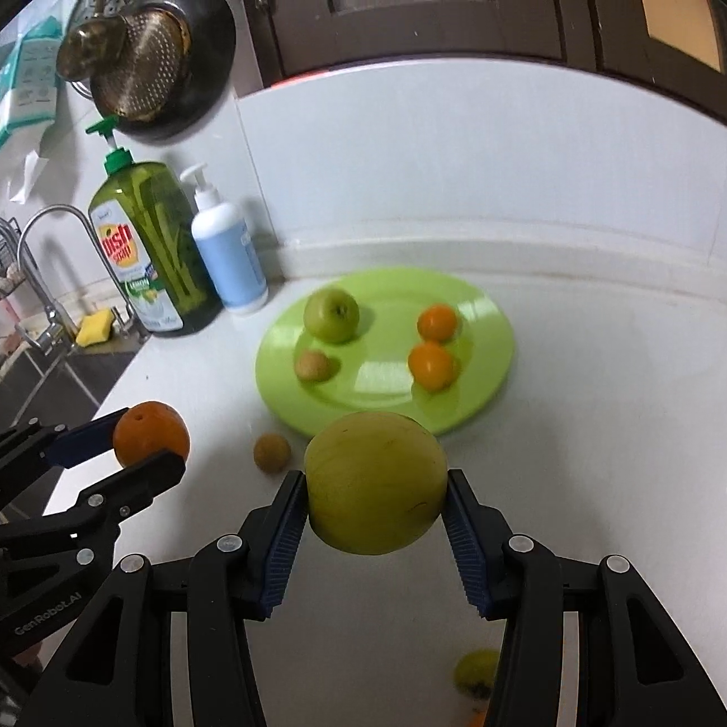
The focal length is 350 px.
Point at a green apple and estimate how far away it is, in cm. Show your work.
Pixel: (333, 311)
Edge pixels: (305, 307), (359, 323)
Span in the image = sqrt((359 - 305)^2 + (323 - 307)^2) = 56 px
Real span: about 4.9 cm
Distance = focal length * real span / span in the image = 350 * 4.9 / 56 = 30.6 cm
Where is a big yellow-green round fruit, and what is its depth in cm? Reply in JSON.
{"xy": [376, 470], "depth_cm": 9.7}
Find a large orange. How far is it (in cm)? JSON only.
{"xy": [150, 428], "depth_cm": 13.3}
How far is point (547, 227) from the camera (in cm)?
32.7
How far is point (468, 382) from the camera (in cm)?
24.8
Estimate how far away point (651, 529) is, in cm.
15.6
